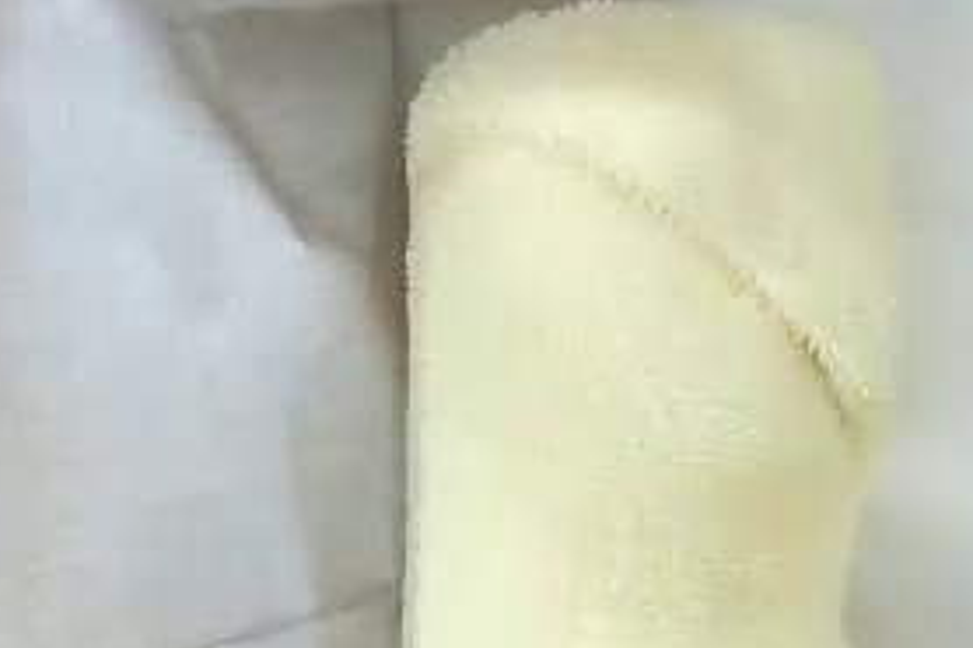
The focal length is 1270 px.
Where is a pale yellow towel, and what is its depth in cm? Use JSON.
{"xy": [649, 604], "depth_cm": 18.7}
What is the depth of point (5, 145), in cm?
16.7
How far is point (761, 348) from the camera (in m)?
0.17
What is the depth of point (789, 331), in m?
0.17
